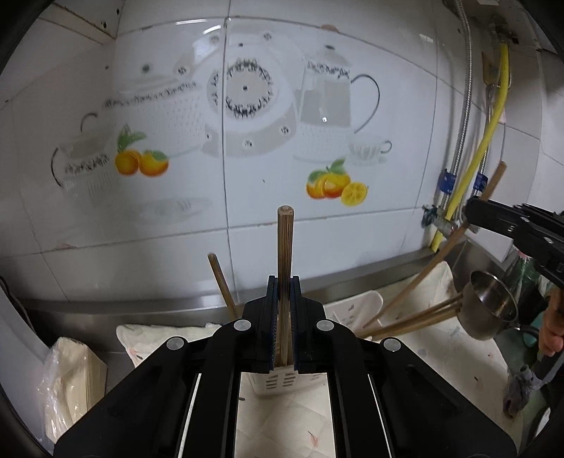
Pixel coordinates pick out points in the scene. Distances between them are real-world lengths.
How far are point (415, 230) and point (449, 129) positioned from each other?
0.719 feet

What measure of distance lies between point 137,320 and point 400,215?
0.467 meters

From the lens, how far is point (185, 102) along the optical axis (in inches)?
6.85

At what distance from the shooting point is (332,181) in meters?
0.273

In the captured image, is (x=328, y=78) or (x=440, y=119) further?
(x=440, y=119)

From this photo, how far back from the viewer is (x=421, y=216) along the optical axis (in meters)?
0.372

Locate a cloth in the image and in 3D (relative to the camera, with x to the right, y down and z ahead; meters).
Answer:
(440, 338), at (0.334, 0.237, 0.329)

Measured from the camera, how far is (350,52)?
0.188 m

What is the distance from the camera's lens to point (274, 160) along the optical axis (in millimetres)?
237

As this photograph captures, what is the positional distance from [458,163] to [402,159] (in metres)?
0.126

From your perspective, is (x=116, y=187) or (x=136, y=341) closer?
(x=116, y=187)

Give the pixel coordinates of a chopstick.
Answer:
[283,267]

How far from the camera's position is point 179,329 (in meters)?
0.262

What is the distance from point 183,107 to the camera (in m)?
0.176

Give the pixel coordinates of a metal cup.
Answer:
(490, 310)

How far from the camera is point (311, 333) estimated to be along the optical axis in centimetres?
7.6

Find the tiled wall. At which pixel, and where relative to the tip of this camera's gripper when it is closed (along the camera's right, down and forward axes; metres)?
[246, 211], offset (-0.045, -0.055, 0.127)

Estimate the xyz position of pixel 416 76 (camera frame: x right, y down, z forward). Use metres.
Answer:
(0.199, -0.227, 0.222)

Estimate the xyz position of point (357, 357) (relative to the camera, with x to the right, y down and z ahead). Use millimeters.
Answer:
(24, 42, 58)

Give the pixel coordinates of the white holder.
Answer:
(352, 310)

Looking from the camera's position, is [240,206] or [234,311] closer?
[234,311]

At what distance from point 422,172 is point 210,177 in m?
0.340
